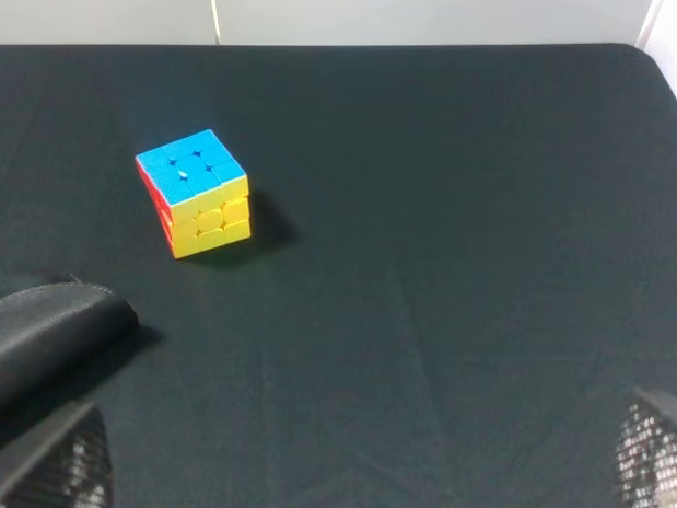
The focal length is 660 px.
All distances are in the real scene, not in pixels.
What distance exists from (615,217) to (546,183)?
0.189 feet

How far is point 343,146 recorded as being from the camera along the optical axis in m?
0.56

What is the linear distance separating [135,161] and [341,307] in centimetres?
22.3

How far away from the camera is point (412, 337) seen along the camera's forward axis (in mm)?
422

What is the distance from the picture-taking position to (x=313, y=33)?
2.291ft

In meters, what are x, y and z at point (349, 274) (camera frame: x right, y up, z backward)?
(0.008, -0.014, -0.458)

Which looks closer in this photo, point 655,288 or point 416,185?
point 655,288

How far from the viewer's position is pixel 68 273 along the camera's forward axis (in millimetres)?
452

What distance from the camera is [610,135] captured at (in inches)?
22.47

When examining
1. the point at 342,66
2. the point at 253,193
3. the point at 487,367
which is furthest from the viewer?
the point at 342,66

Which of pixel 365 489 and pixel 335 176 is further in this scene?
pixel 335 176

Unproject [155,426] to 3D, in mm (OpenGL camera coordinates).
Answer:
(-104, -98, -375)

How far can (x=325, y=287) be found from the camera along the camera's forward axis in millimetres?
449

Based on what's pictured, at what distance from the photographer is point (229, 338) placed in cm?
41.8

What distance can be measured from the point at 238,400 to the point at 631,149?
0.39 m

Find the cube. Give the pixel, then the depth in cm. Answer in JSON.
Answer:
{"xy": [195, 192], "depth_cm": 42.5}

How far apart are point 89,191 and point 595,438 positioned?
1.289 feet

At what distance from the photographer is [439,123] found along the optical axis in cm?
58.1
